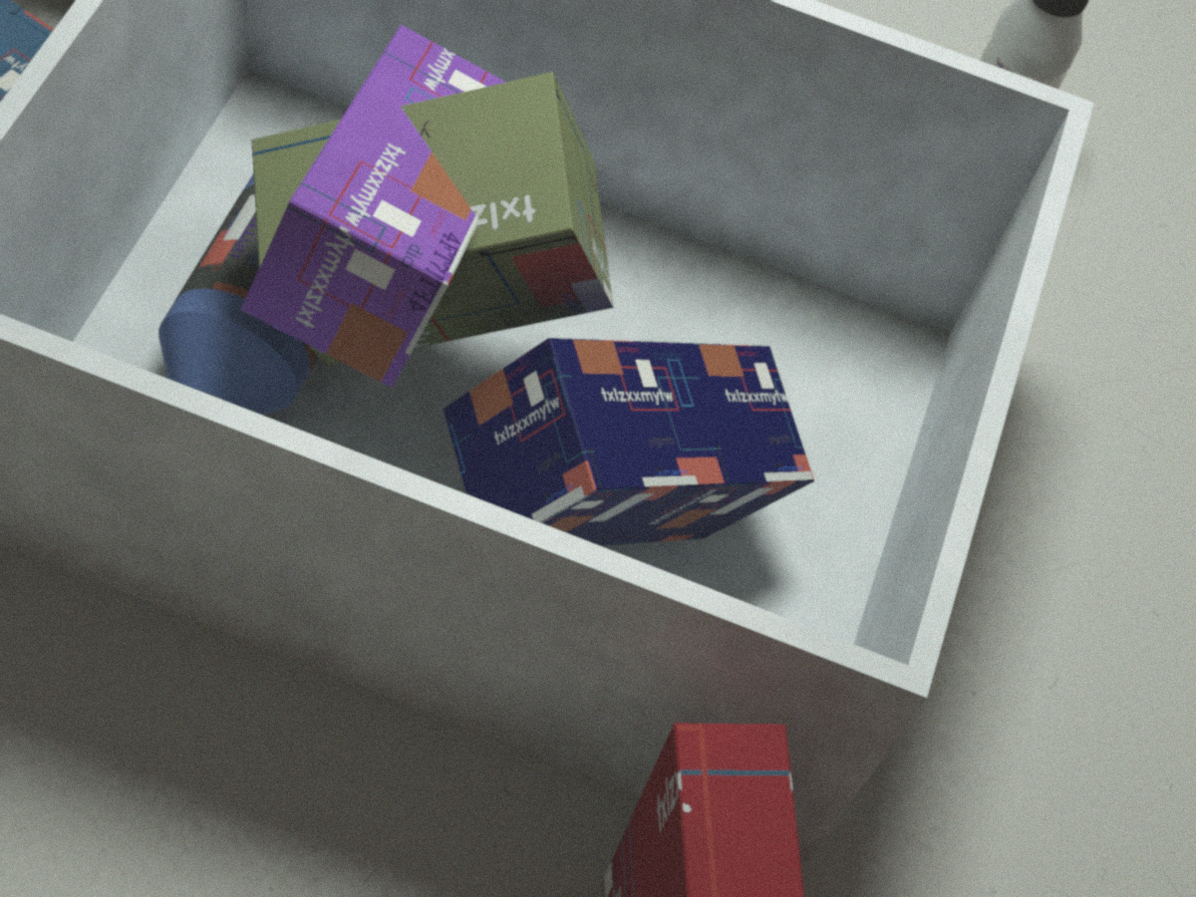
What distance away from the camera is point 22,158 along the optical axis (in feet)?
2.401

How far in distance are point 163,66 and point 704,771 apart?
424 millimetres

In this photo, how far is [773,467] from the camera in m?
0.792

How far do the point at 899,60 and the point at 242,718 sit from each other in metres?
0.395

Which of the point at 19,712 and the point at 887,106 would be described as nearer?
the point at 19,712

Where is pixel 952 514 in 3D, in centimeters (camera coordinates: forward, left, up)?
(68.1, -12.9, -2.4)

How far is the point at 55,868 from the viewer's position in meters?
0.737

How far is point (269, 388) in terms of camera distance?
2.668ft

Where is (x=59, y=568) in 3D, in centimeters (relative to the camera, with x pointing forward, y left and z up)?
(80.4, 23.1, -5.2)

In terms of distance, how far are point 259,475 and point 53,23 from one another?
397mm

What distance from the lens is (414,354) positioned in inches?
34.82

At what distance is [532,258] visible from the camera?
0.739m

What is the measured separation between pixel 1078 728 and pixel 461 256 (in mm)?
354

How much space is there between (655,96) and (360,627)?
11.56 inches

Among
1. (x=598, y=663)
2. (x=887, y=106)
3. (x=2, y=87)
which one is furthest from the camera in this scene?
(x=2, y=87)

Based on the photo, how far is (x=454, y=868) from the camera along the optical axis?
2.496ft

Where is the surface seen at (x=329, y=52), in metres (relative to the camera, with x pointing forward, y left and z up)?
(0.928, 0.133, 0.196)

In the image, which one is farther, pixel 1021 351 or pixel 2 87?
pixel 2 87

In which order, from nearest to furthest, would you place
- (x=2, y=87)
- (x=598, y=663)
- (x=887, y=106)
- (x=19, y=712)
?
(x=598, y=663) → (x=19, y=712) → (x=887, y=106) → (x=2, y=87)

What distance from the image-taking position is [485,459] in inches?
29.90

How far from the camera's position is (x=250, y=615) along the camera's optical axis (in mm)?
777

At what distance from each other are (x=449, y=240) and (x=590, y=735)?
0.207 metres
